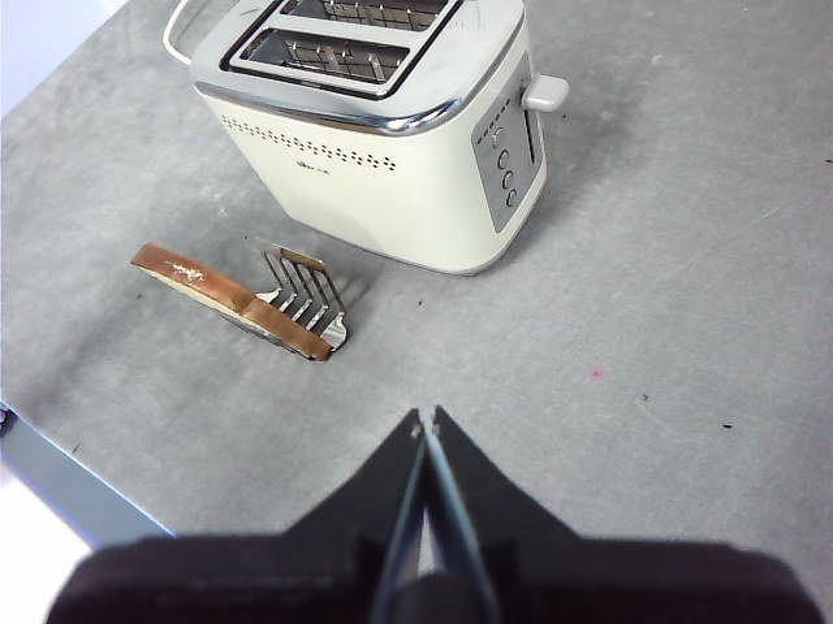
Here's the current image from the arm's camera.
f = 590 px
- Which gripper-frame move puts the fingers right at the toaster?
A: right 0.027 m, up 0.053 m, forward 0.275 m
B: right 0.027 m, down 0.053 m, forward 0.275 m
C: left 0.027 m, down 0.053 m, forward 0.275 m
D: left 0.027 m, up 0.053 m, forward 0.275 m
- D
